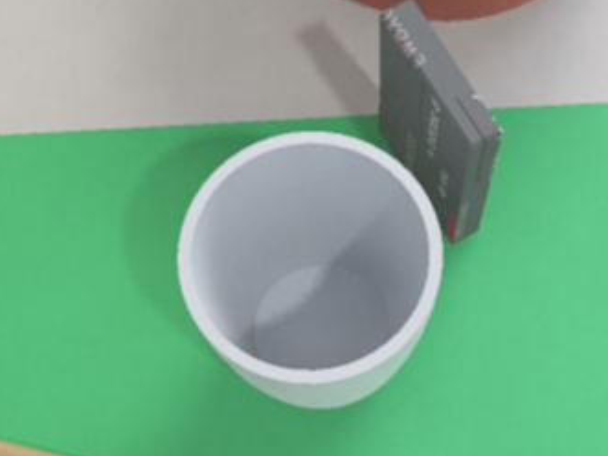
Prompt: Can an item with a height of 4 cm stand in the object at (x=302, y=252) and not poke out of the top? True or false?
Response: True

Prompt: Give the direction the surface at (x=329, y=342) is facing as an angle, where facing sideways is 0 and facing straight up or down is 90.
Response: About 90°

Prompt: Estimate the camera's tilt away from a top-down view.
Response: About 20°

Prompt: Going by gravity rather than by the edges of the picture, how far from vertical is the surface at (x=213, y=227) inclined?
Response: About 3°

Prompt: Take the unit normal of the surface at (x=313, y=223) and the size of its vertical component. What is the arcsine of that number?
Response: About 9°

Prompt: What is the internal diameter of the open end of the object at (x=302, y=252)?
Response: About 5 cm

